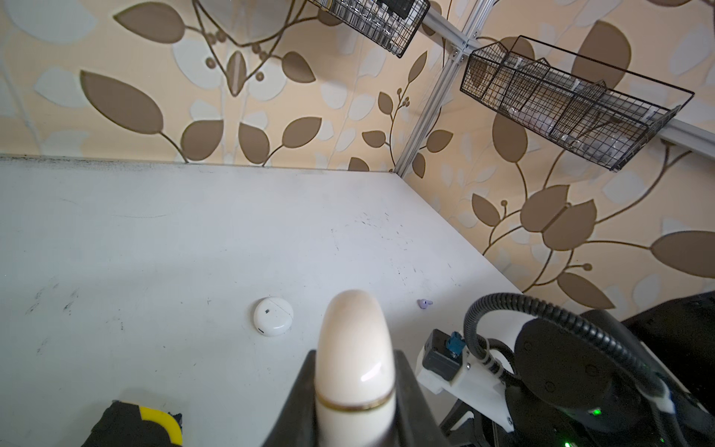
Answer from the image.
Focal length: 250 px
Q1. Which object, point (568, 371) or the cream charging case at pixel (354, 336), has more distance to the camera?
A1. point (568, 371)

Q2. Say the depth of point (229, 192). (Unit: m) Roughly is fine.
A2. 0.49 m

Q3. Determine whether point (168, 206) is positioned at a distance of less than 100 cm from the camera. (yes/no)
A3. yes

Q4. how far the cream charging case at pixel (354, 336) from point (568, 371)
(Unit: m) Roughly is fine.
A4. 0.18 m

